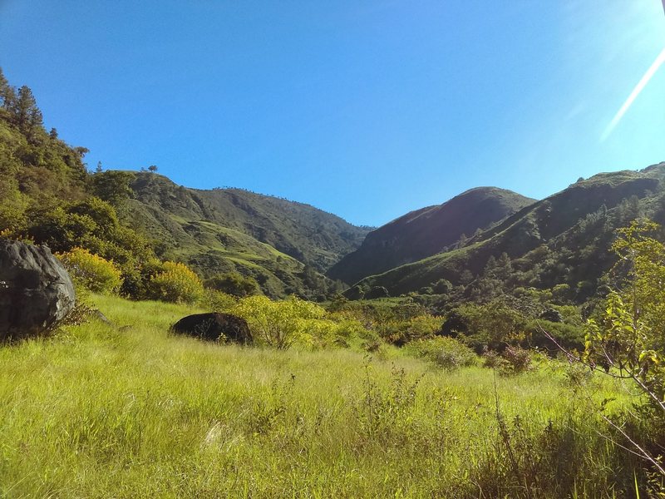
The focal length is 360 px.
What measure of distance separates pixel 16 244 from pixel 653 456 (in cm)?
832

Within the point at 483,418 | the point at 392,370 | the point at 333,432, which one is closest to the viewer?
the point at 333,432

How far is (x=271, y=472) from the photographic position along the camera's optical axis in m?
2.41

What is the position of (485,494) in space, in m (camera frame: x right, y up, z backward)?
(0.97, -1.56, -2.28)

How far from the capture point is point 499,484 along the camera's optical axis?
237 centimetres

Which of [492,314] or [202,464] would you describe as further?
[492,314]

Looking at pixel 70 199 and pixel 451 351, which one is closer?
pixel 451 351

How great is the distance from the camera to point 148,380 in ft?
14.1

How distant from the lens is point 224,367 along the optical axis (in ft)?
18.6

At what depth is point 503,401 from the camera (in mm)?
4938

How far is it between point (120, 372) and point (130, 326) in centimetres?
449

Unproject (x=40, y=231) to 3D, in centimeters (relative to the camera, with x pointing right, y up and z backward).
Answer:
(-1475, 90, -1811)

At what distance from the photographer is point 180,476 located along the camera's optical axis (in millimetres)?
2242

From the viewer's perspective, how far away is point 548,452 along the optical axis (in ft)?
9.01

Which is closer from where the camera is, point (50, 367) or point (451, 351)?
point (50, 367)

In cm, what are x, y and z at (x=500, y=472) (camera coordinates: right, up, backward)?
(113, -150, -242)

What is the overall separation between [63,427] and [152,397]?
33.9 inches

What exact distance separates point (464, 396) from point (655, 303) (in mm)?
2821

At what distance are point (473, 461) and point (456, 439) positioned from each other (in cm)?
50

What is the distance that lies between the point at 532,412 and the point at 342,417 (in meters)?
2.32

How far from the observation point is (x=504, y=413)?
159 inches

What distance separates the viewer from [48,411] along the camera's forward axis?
3.04m

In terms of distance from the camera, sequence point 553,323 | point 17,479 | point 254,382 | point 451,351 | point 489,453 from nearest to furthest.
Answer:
1. point 17,479
2. point 489,453
3. point 254,382
4. point 451,351
5. point 553,323
